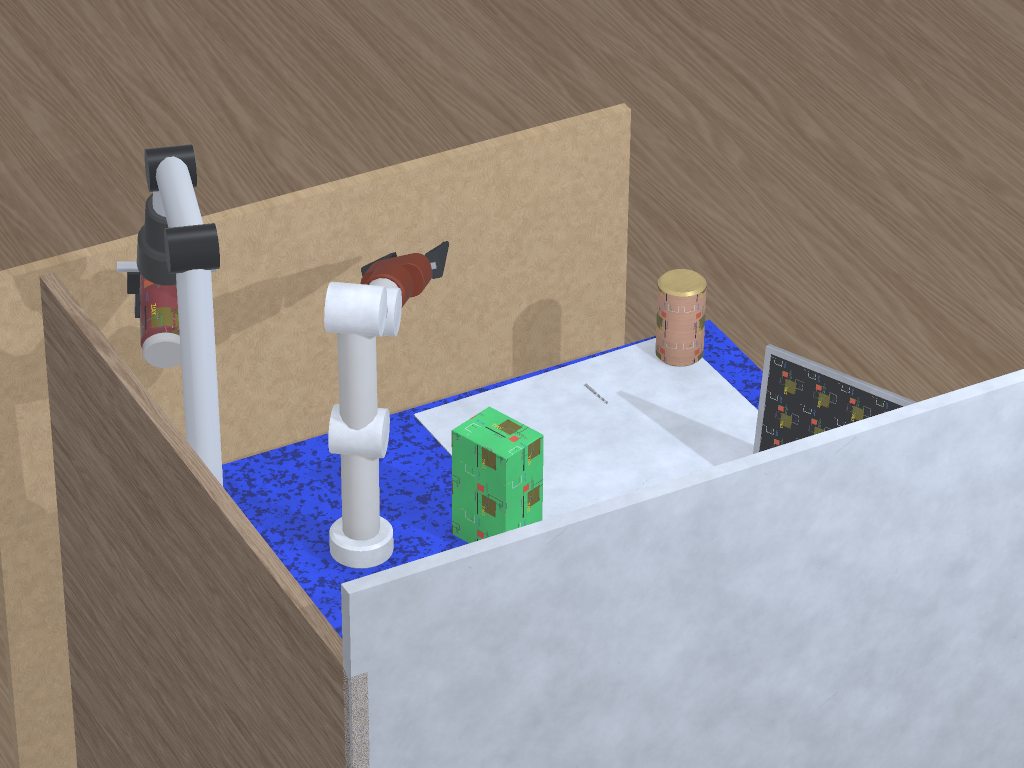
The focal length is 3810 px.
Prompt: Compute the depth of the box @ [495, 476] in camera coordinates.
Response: 4.79 m

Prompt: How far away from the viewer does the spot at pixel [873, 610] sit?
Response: 4.45 m

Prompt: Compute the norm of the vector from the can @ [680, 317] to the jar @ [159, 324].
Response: 0.72 m

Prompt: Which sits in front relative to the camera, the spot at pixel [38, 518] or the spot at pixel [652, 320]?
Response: The spot at pixel [38, 518]

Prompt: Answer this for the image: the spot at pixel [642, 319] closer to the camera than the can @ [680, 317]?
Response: No

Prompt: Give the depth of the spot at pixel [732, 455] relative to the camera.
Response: 5.05 m

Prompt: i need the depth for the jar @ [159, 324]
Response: 4.95 m

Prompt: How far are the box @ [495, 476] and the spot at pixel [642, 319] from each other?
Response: 1.91 m

